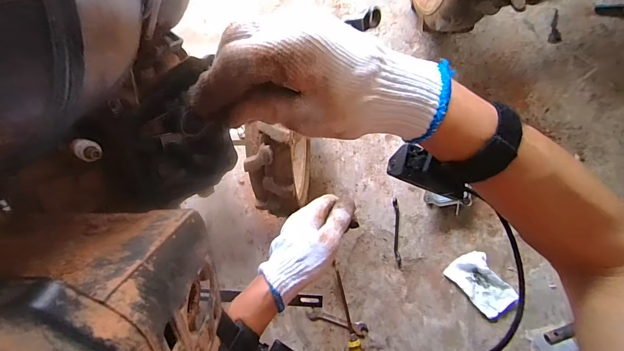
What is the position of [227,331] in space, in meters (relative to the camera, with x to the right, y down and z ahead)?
(-0.089, 0.164, 0.353)

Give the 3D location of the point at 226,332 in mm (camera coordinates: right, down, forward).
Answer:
(-90, 165, 353)

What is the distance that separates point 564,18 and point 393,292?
3.296ft

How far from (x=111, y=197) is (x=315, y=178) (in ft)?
2.052

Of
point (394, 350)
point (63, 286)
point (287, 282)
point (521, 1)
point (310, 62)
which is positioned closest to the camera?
point (63, 286)

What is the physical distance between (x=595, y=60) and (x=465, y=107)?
1.084 meters

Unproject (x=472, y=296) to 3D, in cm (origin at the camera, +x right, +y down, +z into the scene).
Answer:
(36.6, 27.8, 76.5)

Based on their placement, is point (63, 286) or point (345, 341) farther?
point (345, 341)

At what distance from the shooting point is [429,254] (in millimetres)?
807

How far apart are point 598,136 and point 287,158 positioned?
86.8 centimetres

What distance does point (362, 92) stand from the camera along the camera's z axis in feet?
0.708

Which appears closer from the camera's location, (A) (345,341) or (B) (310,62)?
(B) (310,62)

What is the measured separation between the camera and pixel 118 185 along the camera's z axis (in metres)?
0.244

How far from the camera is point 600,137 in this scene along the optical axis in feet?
2.891

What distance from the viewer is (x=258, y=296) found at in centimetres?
37.8

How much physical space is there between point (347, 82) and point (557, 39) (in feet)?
3.772

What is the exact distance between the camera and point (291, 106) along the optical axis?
0.231m

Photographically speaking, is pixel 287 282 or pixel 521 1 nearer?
pixel 287 282

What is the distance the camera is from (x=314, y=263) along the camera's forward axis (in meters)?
0.398

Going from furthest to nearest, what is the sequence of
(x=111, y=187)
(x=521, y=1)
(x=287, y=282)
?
1. (x=521, y=1)
2. (x=287, y=282)
3. (x=111, y=187)

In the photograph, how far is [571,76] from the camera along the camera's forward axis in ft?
3.198

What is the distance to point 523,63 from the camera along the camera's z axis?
98.6cm

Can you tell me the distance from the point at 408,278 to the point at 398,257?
0.175 ft
